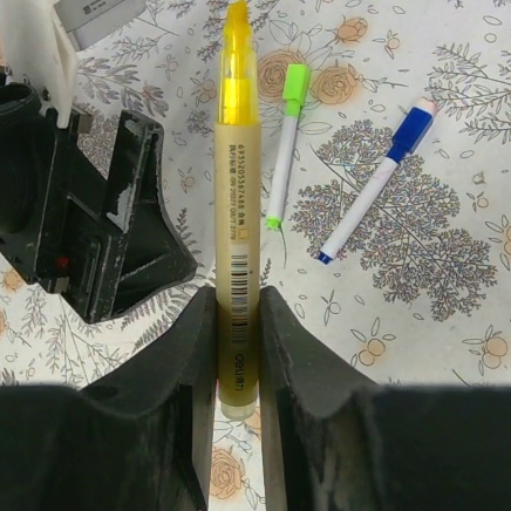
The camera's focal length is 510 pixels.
To swap the places of the blue-ended pen at (413,129) and the yellow pen at (237,127), which way in the image must the yellow pen at (237,127) move, left or right?
right
Which way, left or right in the camera view, would the yellow pen at (237,127) need to slide to close the horizontal gap with the blue-ended pen at (413,129)?
right
